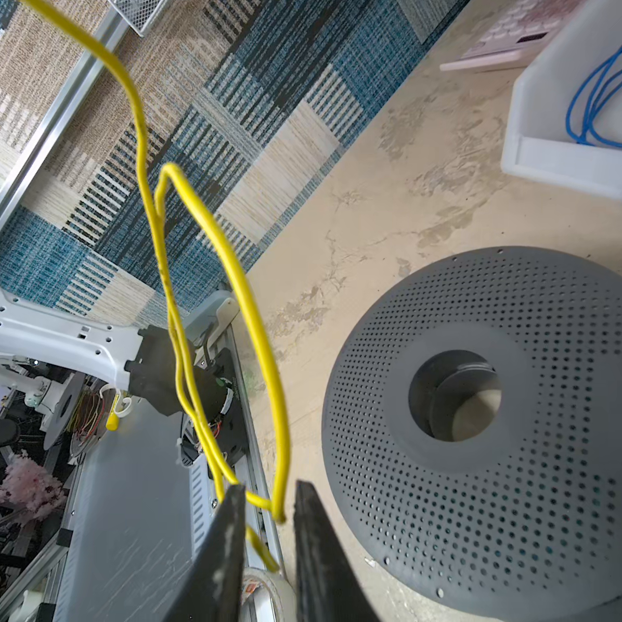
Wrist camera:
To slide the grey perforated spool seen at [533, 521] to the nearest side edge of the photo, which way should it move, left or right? right
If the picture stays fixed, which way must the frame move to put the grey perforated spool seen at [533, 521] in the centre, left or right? right
